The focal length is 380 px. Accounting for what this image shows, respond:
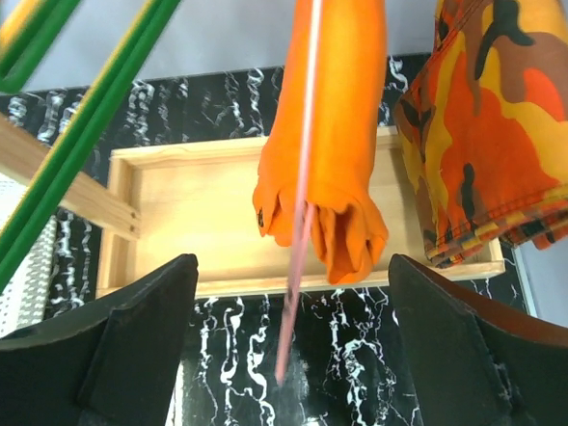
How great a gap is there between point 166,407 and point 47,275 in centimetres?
57.8

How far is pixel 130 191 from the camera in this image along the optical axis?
0.620 m

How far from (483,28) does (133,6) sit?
48.9 cm

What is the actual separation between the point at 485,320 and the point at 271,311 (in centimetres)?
50.0

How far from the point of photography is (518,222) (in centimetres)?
26.6

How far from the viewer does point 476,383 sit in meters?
0.075

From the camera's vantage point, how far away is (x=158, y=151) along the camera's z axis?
60.2cm

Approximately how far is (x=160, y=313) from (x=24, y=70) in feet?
0.462

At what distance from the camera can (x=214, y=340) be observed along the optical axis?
0.552 metres

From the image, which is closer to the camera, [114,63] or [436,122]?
[114,63]

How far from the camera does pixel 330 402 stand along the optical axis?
51.3cm

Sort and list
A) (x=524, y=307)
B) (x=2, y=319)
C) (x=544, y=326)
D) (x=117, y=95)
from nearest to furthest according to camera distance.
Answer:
(x=544, y=326) < (x=117, y=95) < (x=2, y=319) < (x=524, y=307)

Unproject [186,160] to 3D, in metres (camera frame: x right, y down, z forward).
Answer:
(-0.159, -0.086, 0.623)

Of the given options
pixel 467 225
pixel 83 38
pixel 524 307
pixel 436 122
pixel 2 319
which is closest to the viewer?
pixel 467 225

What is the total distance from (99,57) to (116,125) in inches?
4.58

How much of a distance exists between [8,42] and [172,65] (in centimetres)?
55.6

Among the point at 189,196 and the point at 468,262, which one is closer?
the point at 468,262

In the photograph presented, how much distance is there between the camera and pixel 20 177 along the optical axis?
1.220 feet

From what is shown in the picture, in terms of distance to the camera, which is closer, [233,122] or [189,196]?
[189,196]

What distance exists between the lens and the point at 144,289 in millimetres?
104

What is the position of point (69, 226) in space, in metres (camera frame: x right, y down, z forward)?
(-0.353, 0.023, 0.630)

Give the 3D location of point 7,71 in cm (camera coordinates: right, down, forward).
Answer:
(-12.1, -6.2, 16.8)

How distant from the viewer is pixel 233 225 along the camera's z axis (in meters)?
0.600
